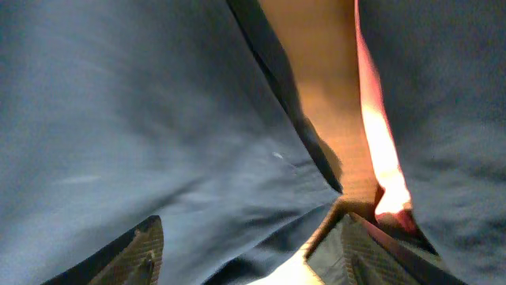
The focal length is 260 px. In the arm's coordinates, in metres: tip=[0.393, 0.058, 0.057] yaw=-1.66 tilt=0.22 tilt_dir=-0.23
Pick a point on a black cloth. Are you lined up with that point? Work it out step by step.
Black cloth: pixel (148, 131)
Spot straight below the gripper: (247, 171)
Offset right in the image ≈ -0.064 m
Offset up in the image ≈ 0.025 m
Image right, in the arm's axes = (cos(yaw), sin(yaw)) = (cos(-1.66), sin(-1.66)) = (-0.089, -0.996)
Image up, in the arm's axes = (-sin(yaw), cos(yaw)) = (0.996, -0.089)
Move = offset right × image right + offset up × image up = -0.064 × (-0.089, -0.996) + 0.025 × (0.996, -0.089) = (0.031, 0.062) m
New position = tip + move = (0.393, 0.058) + (0.031, 0.062) = (0.424, 0.120) m
Distance to move = √(0.031² + 0.062²) = 0.069 m
Lined up (within 0.02 m)? 0.069 ≥ 0.02, so no
